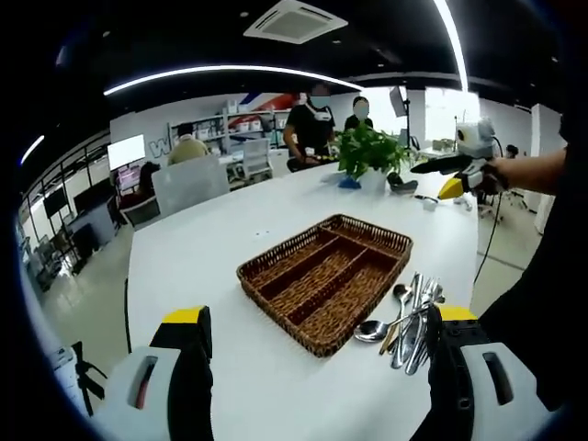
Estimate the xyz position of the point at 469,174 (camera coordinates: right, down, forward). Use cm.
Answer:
(27.0, -8.9, 24.1)

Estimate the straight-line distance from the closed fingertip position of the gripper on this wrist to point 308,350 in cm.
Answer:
20.8

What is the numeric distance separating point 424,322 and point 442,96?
5.553 m

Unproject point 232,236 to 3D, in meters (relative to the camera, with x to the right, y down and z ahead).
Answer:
(-0.264, 0.035, 0.613)

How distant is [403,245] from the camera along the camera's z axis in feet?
1.517

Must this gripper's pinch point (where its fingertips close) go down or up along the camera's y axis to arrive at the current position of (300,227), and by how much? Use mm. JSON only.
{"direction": "up", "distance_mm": 46}

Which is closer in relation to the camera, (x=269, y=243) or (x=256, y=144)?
(x=269, y=243)

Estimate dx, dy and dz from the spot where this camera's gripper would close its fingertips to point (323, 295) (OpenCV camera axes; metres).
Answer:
(0.025, 0.080, 0.226)

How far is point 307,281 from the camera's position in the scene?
40.9 centimetres

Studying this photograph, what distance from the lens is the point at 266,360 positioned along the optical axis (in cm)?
25.2

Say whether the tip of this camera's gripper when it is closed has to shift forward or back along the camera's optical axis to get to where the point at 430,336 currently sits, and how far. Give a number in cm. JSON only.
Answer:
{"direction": "back", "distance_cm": 4.0}

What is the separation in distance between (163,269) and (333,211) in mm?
630

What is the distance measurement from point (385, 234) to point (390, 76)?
5.309 m

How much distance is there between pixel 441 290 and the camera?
341mm

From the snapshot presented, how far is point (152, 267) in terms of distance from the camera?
0.458 metres

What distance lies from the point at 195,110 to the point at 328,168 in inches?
162.91

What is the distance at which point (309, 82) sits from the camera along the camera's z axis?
4344mm

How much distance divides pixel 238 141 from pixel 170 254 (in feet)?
14.524

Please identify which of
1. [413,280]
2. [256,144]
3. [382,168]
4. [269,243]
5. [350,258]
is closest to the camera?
[413,280]

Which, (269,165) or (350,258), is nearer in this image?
(350,258)

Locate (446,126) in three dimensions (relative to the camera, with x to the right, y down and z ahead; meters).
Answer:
(3.386, -2.499, 3.518)

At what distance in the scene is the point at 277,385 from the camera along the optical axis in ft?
0.700

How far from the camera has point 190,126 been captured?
67.08 inches

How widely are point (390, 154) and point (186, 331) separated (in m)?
0.863

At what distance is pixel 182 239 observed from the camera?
0.613 metres

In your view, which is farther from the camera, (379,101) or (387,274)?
(379,101)

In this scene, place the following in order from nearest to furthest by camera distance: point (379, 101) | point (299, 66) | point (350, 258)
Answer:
point (350, 258)
point (299, 66)
point (379, 101)
